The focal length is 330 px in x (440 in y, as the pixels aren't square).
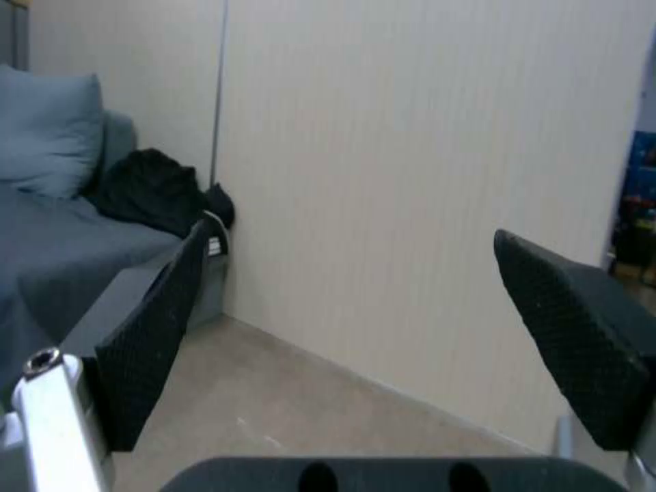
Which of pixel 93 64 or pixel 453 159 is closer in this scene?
pixel 453 159

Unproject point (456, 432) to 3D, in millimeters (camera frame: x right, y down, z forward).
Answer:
(370, 403, 979)

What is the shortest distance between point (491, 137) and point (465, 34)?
0.769 ft

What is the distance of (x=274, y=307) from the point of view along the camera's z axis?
1271mm

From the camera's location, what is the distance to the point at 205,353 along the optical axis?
3.640 feet

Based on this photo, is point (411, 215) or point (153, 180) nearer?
point (411, 215)

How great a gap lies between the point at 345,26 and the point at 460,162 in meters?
0.496

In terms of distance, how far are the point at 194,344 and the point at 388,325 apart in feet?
2.154

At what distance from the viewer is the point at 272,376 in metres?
1.066

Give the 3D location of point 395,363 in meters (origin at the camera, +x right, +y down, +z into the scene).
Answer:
(0.216, 0.283, 1.105)

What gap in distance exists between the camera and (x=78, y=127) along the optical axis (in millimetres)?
1254

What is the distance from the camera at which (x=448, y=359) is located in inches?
40.87

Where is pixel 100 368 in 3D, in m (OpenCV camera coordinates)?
(-0.048, 0.019, 0.070)

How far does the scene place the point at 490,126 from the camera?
94.8 cm

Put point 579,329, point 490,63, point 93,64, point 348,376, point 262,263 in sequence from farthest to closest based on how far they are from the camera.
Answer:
1. point 93,64
2. point 262,263
3. point 348,376
4. point 490,63
5. point 579,329

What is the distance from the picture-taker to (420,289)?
41.60 inches

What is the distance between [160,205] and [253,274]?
377 millimetres

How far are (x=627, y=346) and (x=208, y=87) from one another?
1.423 metres

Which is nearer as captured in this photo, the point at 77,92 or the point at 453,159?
the point at 453,159

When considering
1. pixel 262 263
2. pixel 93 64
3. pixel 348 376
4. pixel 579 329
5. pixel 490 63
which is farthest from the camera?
pixel 93 64

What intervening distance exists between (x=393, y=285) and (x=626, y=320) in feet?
3.360

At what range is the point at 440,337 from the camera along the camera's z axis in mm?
1043

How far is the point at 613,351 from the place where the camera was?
0.073 metres
